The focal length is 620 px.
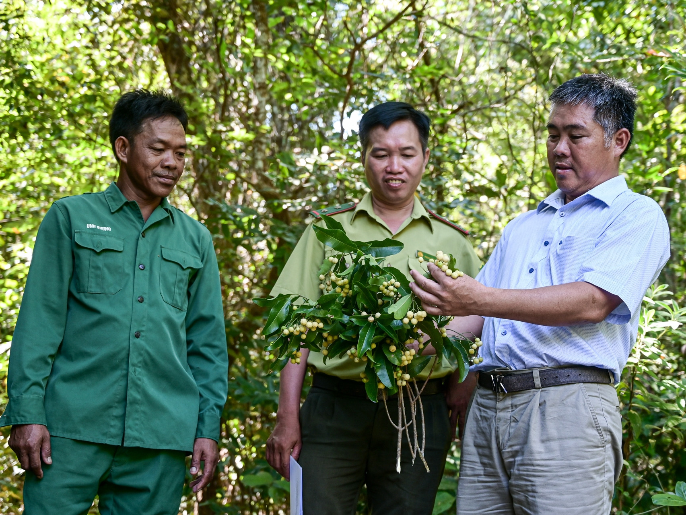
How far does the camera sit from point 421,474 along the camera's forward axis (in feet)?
7.25

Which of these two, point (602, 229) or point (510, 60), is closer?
point (602, 229)

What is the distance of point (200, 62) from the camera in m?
4.63

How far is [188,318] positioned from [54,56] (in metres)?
3.37

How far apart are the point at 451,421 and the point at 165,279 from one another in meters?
1.19

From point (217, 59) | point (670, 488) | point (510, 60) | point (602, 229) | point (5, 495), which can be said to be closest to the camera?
point (602, 229)

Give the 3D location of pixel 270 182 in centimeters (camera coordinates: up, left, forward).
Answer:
(56, 54, 462)

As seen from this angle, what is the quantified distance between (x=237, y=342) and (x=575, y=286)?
2771 mm

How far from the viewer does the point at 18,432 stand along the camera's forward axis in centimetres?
185

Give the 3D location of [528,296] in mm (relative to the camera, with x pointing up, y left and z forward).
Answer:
(-106, -501, 1694)

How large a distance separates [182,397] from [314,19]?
2975 mm

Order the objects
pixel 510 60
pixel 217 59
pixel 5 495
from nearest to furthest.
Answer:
pixel 5 495 → pixel 217 59 → pixel 510 60

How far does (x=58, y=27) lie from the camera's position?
4.94 metres

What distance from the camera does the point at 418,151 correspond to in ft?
7.85

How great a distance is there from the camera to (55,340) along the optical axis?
1955 mm

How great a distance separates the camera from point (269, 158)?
13.8 ft

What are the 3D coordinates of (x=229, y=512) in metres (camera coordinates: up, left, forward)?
(-1.34, 0.60, 3.27)

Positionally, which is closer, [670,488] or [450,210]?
[670,488]

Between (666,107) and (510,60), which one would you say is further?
(510,60)

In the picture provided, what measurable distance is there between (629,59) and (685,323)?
5.40 feet

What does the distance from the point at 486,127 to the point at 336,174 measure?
6.57ft

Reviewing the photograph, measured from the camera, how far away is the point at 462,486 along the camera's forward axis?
1.97 meters

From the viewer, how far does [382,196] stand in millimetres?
2399
